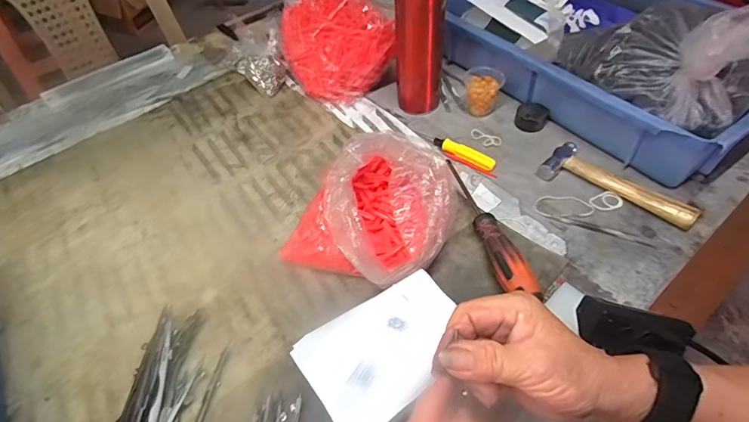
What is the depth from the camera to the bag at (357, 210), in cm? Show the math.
Opposite edges: (409, 139), (331, 272)
Physical size across the line of sight ≈ 15.3 cm
Apparent size = √((409 - 331)² + (272 - 139)²) = 154 px
Focal length ≈ 430 px
Depth = focal length × physical size / apparent size = 430 × 15.3 / 154 = 42.7 cm
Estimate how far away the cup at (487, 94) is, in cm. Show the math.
Opposite edges: (484, 66), (484, 116)
Physical size across the line of sight ≈ 6.8 cm
Apparent size = 116 - 66 = 50 px
Depth = focal length × physical size / apparent size = 430 × 6.8 / 50 = 58.5 cm
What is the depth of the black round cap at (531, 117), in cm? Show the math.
Opposite edges: (514, 117), (549, 117)
Physical size across the line of sight ≈ 4.6 cm
Apparent size = 549 - 514 = 35 px
Depth = focal length × physical size / apparent size = 430 × 4.6 / 35 = 56.5 cm
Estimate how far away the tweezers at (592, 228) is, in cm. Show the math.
Opposite edges: (538, 213), (655, 245)
Physical size across the line of sight ≈ 12.7 cm
Apparent size = √((655 - 538)² + (245 - 213)²) = 121 px
Depth = focal length × physical size / apparent size = 430 × 12.7 / 121 = 45.1 cm
